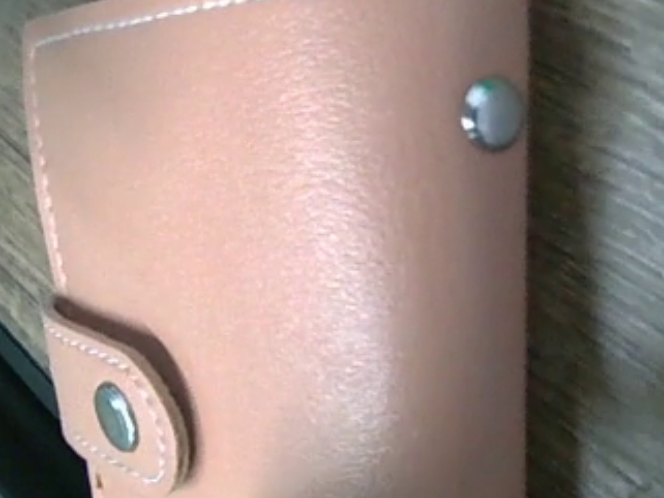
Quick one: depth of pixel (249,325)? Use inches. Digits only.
3.5
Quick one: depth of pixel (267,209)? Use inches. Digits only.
3.2
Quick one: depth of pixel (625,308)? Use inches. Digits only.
3.2
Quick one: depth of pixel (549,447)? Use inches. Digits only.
3.5
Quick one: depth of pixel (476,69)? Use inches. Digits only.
2.8
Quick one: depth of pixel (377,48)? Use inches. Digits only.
2.8
